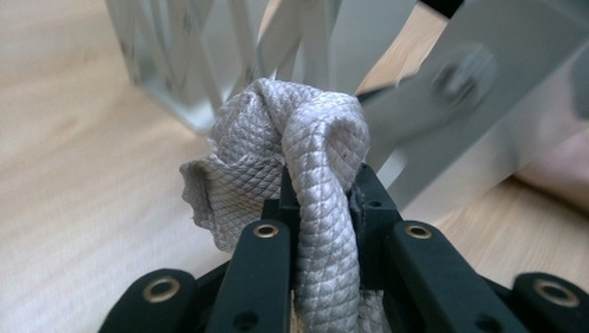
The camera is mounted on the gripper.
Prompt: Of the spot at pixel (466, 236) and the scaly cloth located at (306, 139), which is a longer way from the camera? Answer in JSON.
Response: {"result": "spot at pixel (466, 236)"}

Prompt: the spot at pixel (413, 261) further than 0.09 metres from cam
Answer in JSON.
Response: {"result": false}

